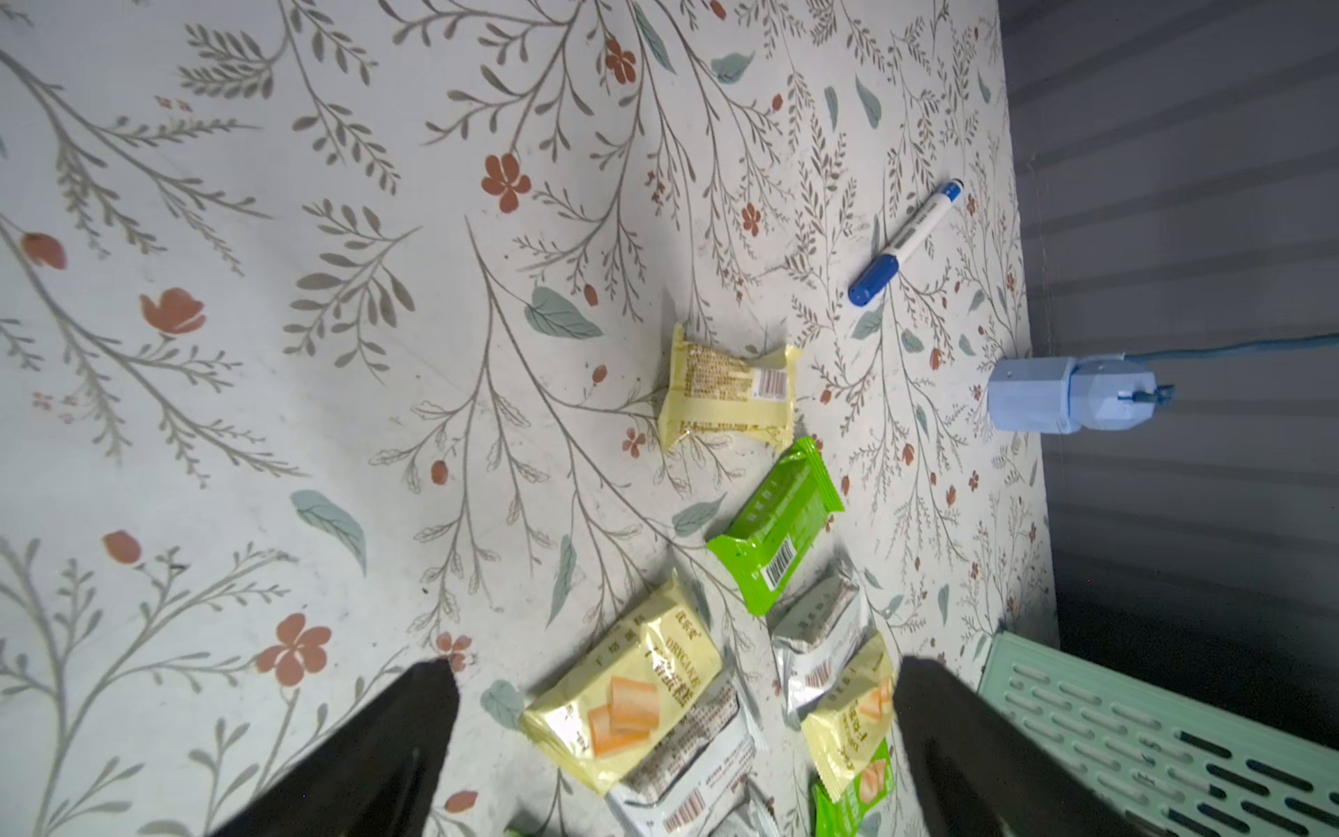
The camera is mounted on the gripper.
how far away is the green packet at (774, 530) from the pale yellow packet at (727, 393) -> 76 millimetres.
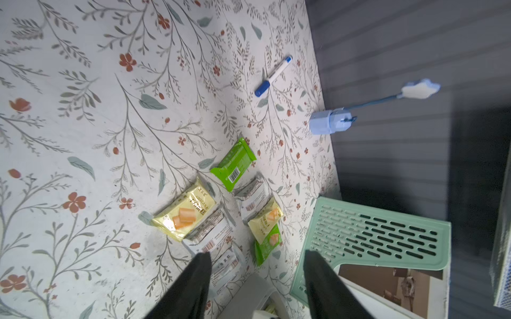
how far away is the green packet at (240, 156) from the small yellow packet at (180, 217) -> 135 millimetres.
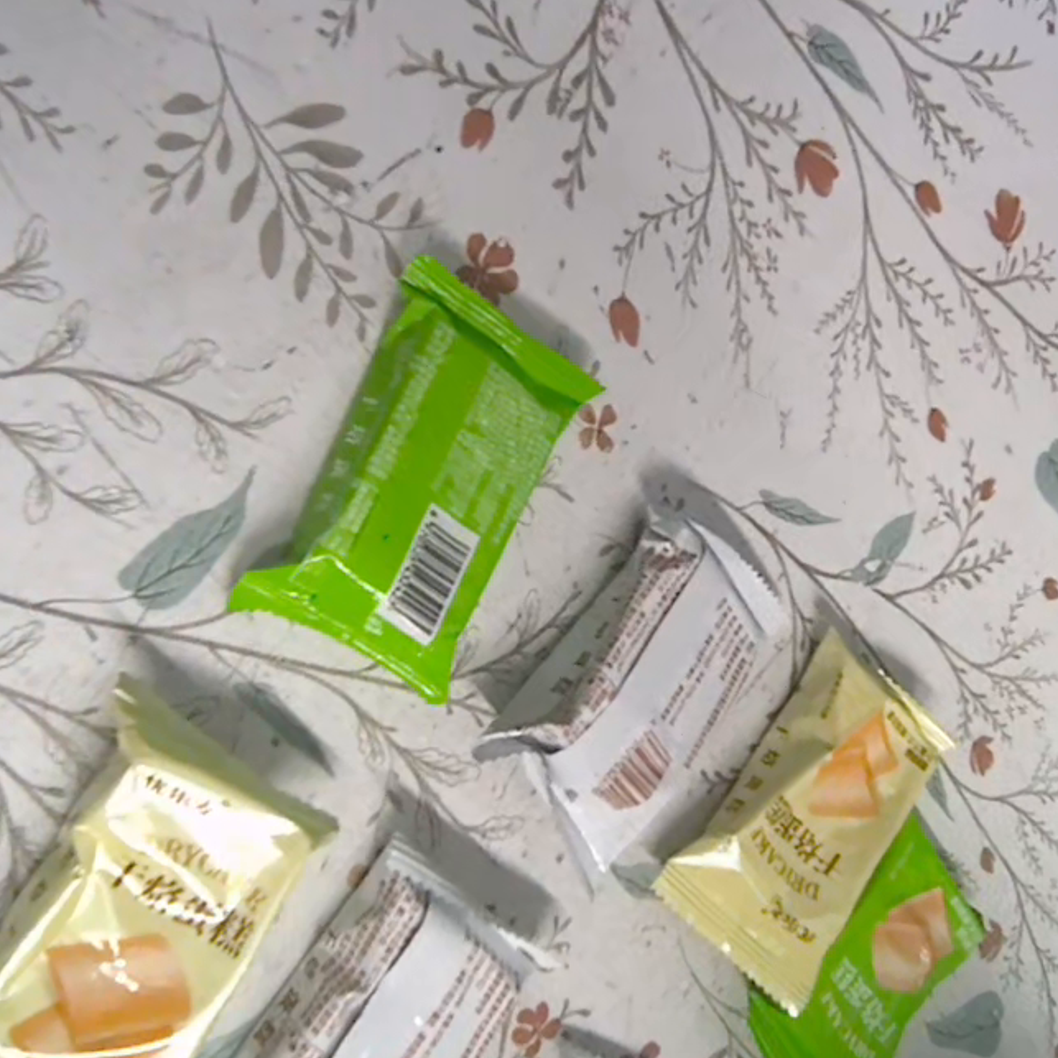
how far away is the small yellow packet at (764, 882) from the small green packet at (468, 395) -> 140 millimetres.
